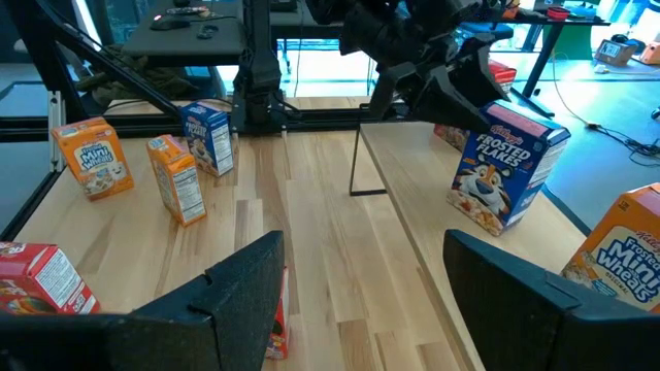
The camera is separated from the point at [328, 99] by 0.914 m.
In camera coordinates, the point at [335, 290] has a depth of 0.464 m.
The point at [79, 299] lies at roughly 0.380 m from the camera.
As the crow flies, the point at [252, 109] to the point at [335, 290] is 0.446 m.
